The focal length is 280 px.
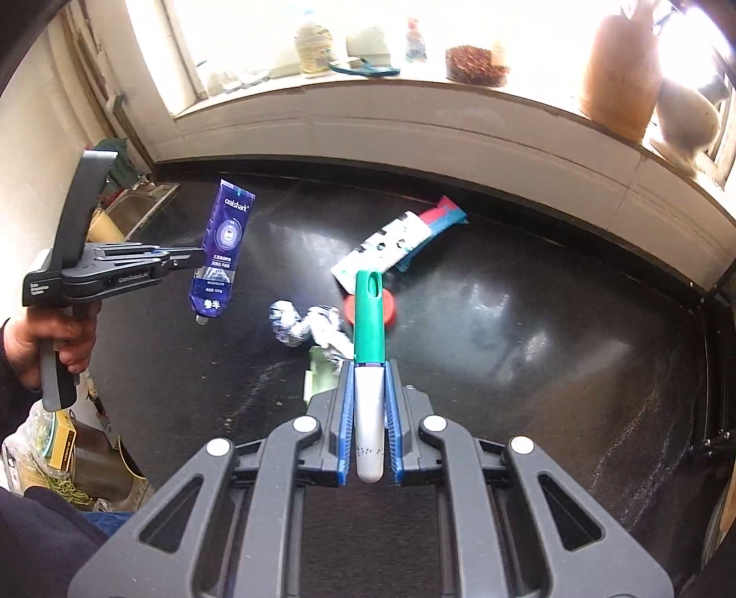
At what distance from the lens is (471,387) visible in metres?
0.238

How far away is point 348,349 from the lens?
228 mm

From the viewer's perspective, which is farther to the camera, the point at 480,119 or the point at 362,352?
the point at 480,119

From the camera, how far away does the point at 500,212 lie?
32.9 centimetres

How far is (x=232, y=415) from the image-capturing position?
0.820ft

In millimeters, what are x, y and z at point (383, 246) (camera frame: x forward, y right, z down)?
(295, 15, -58)

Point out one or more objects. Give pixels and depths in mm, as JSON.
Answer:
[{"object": "tube", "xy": [223, 251], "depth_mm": 256}, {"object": "red-and-blue wrapper", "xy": [442, 216], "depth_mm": 307}, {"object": "steel sink", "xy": [138, 205], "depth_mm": 587}]

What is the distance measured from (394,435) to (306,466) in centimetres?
2.7

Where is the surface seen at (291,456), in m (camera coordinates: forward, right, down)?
(0.062, -0.020, 0.039)

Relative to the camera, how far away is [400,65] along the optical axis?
0.858 feet

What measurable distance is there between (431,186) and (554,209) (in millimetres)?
169

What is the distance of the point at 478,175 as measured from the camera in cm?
31.8

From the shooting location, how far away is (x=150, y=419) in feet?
0.823

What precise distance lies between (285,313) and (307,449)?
20.8 centimetres

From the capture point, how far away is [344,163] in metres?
0.396

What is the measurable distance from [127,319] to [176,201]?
323 mm

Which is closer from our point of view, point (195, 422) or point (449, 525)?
point (449, 525)
